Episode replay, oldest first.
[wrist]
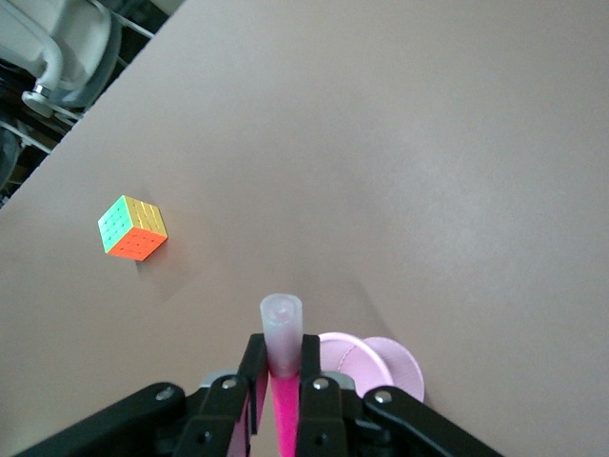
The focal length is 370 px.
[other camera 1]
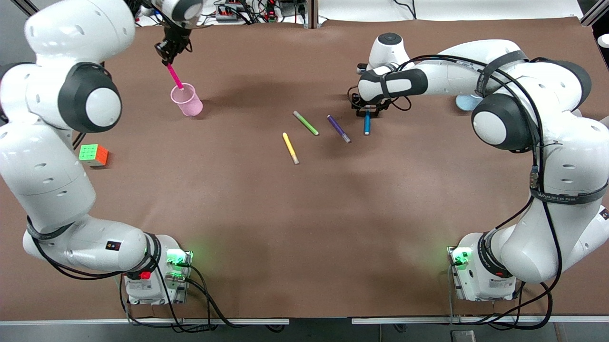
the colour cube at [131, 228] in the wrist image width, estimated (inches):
3.7
